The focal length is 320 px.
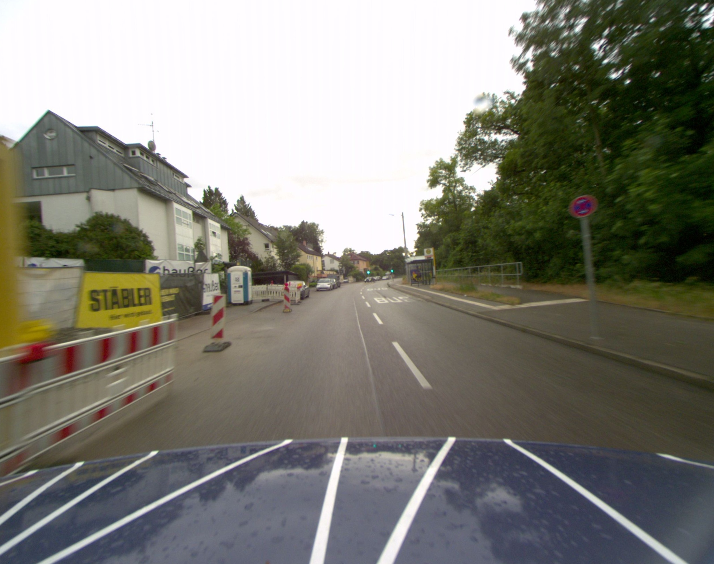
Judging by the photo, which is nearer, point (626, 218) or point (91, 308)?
point (91, 308)

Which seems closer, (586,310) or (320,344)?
(320,344)

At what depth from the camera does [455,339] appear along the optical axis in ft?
26.7

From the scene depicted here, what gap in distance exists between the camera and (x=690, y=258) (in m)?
9.93

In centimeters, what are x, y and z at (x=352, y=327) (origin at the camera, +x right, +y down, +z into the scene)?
(-19, 150, 1044)

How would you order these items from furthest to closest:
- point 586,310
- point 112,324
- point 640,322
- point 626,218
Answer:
point 626,218 → point 586,310 → point 112,324 → point 640,322

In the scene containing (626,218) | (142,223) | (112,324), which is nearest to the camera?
(112,324)

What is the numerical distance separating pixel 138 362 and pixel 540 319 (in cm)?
985

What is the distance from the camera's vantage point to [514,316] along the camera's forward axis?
34.4 ft

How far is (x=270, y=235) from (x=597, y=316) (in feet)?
166

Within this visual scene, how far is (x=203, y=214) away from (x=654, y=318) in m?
31.7

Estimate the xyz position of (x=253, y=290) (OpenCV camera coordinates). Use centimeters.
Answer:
(-689, 57, 2074)

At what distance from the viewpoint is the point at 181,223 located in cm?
2500

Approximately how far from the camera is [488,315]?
11028 mm

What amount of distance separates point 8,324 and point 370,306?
14.8 metres

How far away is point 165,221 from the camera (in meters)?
24.0

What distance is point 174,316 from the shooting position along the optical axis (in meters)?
11.9

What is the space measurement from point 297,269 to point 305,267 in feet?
4.92

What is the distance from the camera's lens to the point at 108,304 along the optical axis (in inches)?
339

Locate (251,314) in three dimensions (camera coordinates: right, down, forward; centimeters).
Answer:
(-519, 155, 1517)

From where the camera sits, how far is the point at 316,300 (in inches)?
910

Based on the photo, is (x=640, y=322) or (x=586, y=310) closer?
(x=640, y=322)

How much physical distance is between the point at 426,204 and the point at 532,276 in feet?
98.7
